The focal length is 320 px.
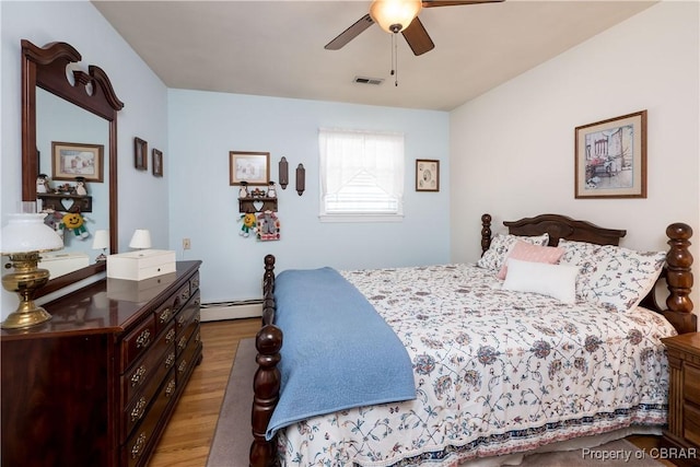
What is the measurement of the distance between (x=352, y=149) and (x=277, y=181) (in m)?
1.00

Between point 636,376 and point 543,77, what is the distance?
2.54 m

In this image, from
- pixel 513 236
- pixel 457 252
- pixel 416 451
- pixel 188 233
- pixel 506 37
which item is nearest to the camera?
pixel 416 451

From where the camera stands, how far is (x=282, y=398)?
1.22 metres

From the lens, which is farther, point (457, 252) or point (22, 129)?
point (457, 252)

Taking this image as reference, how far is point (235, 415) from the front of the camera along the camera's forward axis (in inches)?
80.7

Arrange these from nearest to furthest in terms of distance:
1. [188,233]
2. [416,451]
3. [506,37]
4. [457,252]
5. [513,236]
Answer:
1. [416,451]
2. [506,37]
3. [513,236]
4. [188,233]
5. [457,252]

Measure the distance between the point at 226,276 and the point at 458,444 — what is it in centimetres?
301

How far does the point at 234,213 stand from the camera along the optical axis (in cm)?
371

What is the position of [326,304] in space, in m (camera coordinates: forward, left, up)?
(1.88, 0.14, -0.42)

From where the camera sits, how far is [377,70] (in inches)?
121

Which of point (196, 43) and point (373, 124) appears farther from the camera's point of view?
point (373, 124)

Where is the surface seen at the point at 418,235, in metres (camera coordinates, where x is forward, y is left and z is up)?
(4.31, -0.92, -0.03)

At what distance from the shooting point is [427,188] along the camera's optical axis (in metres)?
4.32

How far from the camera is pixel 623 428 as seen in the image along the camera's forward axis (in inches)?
71.0

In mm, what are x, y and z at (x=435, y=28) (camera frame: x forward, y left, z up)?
(2355, -629, 1498)

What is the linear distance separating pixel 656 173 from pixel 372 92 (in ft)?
8.53

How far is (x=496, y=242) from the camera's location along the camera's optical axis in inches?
125

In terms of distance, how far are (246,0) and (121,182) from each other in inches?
61.8

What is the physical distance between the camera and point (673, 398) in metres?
1.67

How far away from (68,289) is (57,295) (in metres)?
0.09

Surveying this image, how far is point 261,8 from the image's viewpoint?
2.12m

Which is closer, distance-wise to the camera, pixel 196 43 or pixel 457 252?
pixel 196 43
